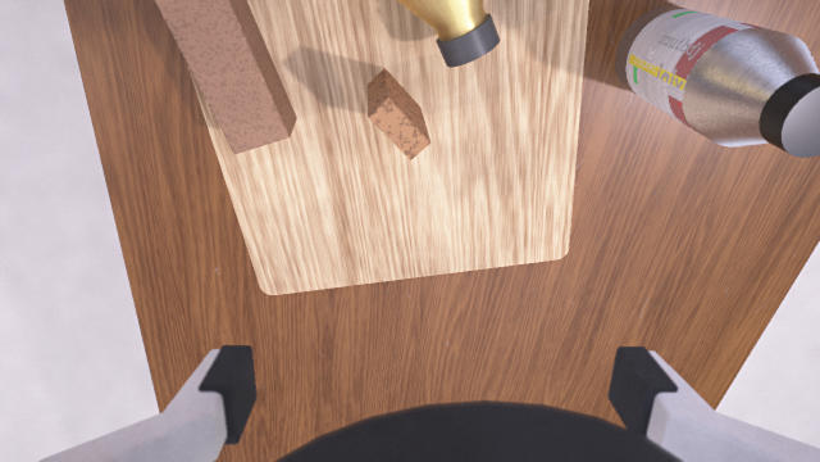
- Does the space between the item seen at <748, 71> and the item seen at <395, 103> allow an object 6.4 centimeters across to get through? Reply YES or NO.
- YES
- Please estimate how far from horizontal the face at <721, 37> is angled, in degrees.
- 90 degrees
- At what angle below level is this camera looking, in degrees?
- 59 degrees
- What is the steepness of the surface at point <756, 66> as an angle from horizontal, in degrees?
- 63 degrees
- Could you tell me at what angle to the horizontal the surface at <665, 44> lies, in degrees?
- 90 degrees
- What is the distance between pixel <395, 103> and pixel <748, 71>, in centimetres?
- 15.3 centimeters
